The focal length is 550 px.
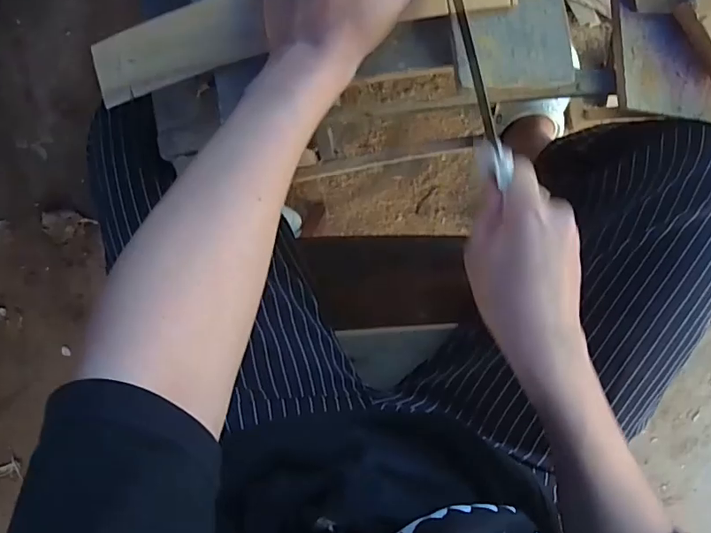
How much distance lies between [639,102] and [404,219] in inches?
26.28

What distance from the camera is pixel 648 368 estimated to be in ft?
1.228

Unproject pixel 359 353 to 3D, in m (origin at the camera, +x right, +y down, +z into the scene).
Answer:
(0.003, 0.087, 0.546)

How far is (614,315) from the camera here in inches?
14.77

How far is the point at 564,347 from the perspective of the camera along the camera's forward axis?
0.287m

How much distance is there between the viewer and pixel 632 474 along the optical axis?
0.301m

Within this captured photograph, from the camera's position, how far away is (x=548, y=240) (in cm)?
28.7

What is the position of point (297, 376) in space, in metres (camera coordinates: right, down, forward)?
(-0.049, 0.090, 0.447)

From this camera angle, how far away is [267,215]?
0.823 feet

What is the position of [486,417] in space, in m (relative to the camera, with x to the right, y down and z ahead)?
(0.108, 0.125, 0.430)

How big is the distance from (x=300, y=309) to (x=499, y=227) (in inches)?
8.59

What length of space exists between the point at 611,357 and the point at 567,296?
122mm

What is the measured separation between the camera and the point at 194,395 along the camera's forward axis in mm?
191

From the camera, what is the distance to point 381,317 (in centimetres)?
60.9

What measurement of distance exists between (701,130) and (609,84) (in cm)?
8.6

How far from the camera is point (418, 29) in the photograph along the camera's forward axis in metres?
0.343

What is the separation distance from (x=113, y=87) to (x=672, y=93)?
41.7 centimetres
